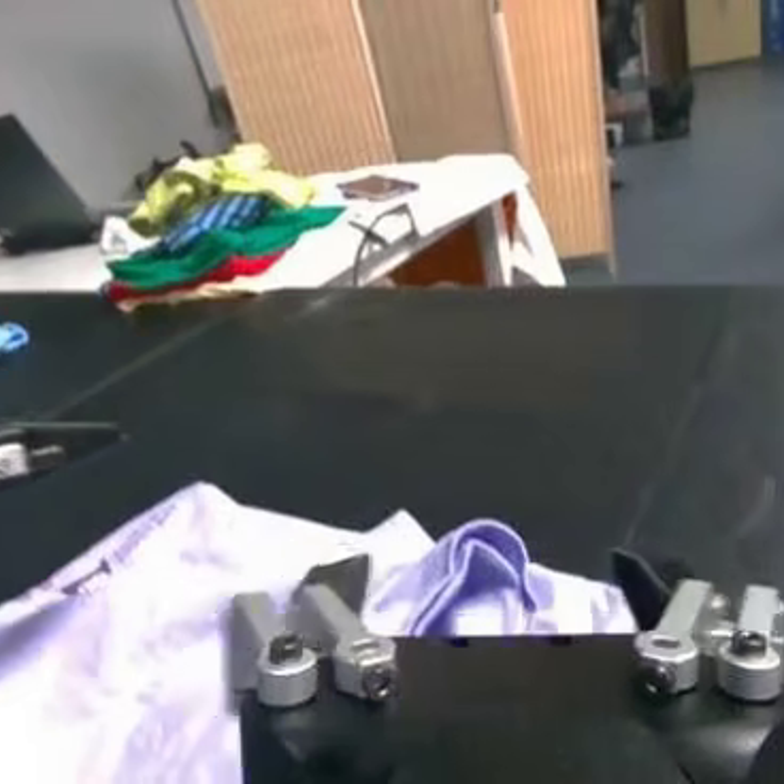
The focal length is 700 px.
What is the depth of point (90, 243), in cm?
137.8
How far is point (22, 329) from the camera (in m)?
0.918
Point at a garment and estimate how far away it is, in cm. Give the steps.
Position in the image: (150, 271)
Opposite edges: (119, 281), (341, 212)
Size in the image = √((341 - 119)² + (281 - 212)²) = 232 px
True size ≈ 31.0 cm
Depth = focal length × true size / size in the image = 700 × 31.0 / 232 = 93.5 cm
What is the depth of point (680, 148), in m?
4.261
